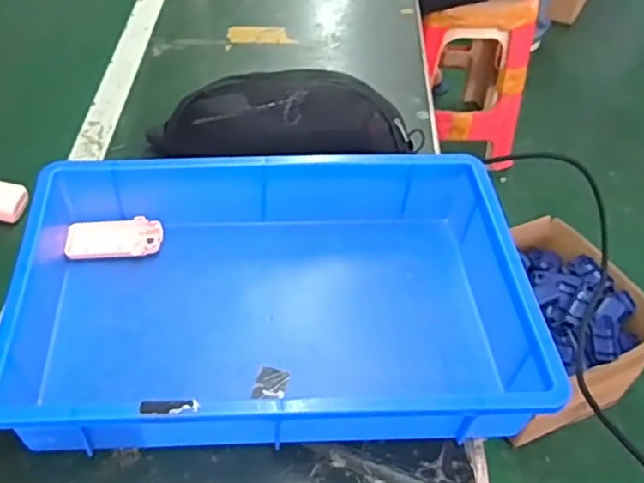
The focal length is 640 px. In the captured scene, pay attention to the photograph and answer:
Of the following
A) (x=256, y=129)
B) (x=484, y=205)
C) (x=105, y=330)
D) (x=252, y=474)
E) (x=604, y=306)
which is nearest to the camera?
(x=252, y=474)

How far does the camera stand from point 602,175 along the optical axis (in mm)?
1849

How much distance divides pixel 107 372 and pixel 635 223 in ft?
5.136

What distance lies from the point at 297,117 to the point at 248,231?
154mm

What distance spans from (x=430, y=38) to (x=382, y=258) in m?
1.112

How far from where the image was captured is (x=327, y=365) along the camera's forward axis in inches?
22.36

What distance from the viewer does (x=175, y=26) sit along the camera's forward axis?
3.180 ft

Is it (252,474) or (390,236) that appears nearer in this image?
(252,474)

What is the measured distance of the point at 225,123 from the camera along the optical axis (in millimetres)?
726

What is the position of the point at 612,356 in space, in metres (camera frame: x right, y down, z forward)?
(0.526, 0.213, 1.193)

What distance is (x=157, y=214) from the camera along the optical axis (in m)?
0.650

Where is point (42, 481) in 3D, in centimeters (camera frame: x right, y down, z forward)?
(-21.9, 18.7, 46.5)

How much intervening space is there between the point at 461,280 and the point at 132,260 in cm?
32.9

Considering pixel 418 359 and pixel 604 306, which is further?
pixel 604 306

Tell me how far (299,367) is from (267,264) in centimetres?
12.8

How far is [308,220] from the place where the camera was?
0.675 m

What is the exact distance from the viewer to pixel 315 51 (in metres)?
0.953

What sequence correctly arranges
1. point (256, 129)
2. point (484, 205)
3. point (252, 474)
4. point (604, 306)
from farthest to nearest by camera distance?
1. point (604, 306)
2. point (256, 129)
3. point (484, 205)
4. point (252, 474)

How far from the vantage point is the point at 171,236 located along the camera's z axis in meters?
0.648

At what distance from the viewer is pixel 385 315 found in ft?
2.032

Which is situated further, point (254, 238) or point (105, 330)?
point (254, 238)

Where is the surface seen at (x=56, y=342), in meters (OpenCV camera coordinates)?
(-0.235, 0.089, 0.539)

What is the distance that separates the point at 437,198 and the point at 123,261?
0.327m
